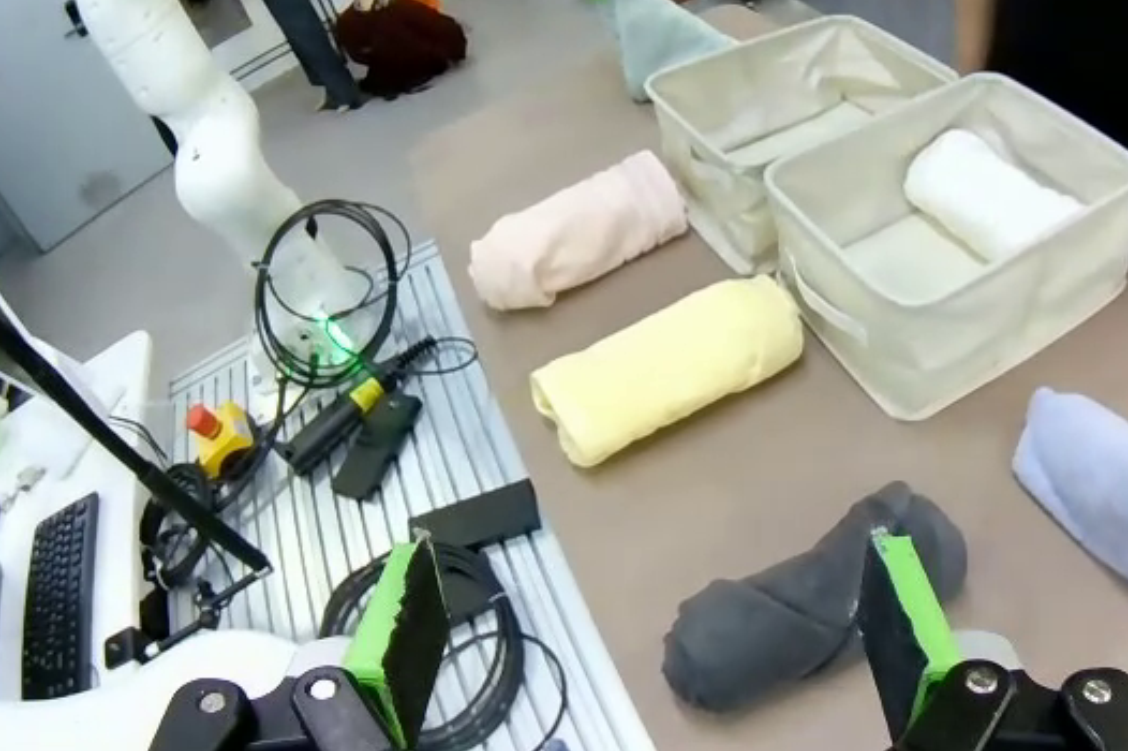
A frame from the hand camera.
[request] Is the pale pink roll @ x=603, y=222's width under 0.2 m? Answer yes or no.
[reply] Yes.
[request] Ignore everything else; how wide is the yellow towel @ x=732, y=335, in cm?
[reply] Roughly 8.9 cm.
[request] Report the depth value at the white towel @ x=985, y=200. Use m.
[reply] Roughly 0.677 m.
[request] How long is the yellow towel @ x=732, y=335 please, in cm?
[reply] Roughly 22.1 cm.
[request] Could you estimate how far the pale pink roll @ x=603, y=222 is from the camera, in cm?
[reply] Roughly 77.6 cm.
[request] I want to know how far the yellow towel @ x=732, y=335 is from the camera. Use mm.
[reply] Roughly 634 mm.
